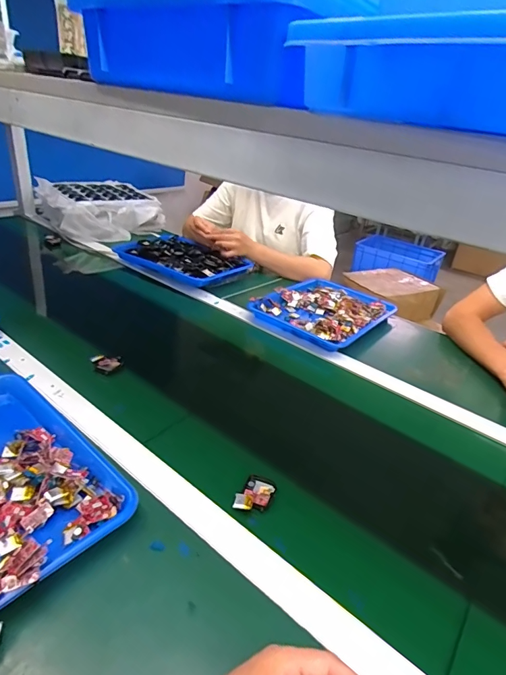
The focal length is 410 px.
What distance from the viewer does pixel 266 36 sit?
0.26 metres

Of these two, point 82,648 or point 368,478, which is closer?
point 82,648

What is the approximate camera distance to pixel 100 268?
1.30 m

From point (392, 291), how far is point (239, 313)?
1574mm

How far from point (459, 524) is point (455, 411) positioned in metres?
0.45

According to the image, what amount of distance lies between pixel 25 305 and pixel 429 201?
4.219 ft

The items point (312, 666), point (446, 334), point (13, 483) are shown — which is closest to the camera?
point (312, 666)

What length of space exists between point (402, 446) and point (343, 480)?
205 millimetres

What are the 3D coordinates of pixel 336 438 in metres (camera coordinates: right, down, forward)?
(0.255, 0.309, 1.263)

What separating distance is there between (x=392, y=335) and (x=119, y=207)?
0.87 meters

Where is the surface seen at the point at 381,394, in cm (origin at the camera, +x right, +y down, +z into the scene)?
(36.6, 16.3, 117.5)

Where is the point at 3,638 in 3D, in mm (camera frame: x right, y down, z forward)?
(-210, 254, 347)

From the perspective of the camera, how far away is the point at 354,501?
3.923 feet

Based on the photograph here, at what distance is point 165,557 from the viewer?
0.43 metres

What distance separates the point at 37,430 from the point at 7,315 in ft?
2.71

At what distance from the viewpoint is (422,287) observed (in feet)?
7.61

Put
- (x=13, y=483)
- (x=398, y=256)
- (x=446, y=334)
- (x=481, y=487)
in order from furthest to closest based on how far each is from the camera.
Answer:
(x=398, y=256)
(x=481, y=487)
(x=446, y=334)
(x=13, y=483)

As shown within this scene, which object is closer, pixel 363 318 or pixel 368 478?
pixel 363 318

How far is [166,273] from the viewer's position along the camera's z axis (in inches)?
40.54

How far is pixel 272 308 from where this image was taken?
0.93m

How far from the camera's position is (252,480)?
0.52 m

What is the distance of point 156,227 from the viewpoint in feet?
4.50
